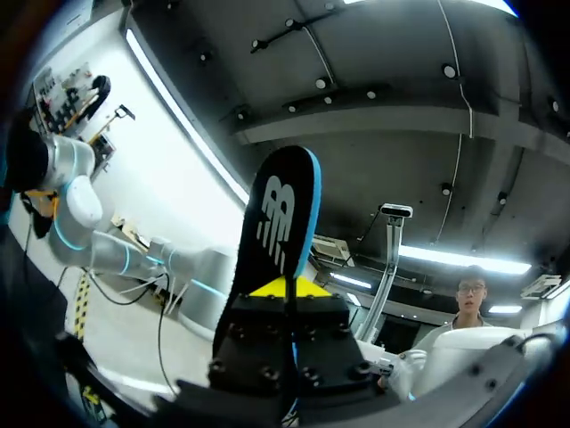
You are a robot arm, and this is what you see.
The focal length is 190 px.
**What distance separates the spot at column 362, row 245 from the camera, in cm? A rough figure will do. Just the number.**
395

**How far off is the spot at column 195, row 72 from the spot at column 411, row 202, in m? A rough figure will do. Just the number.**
4.03

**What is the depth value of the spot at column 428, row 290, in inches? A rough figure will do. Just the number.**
124

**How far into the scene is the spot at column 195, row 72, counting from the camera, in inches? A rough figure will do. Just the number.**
88

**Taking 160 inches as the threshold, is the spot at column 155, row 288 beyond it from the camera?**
No.

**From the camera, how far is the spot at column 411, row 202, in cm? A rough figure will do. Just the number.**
233

